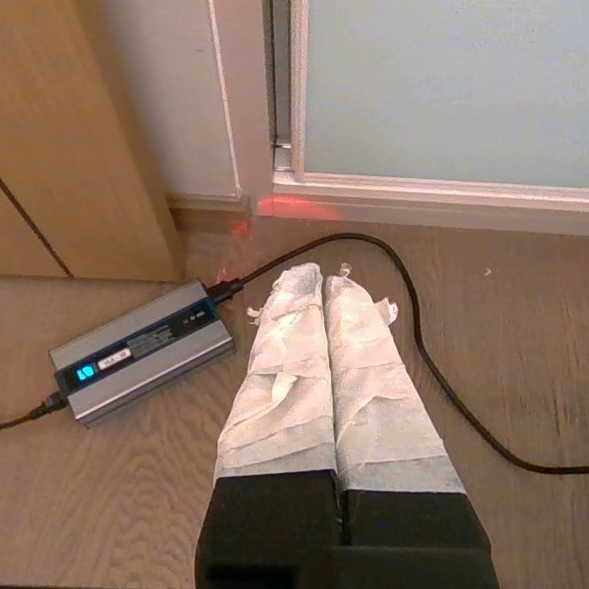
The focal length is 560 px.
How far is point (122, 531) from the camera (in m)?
0.705
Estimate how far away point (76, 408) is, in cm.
71.5
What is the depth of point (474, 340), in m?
0.784
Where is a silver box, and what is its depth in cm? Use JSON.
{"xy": [144, 351], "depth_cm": 74.6}
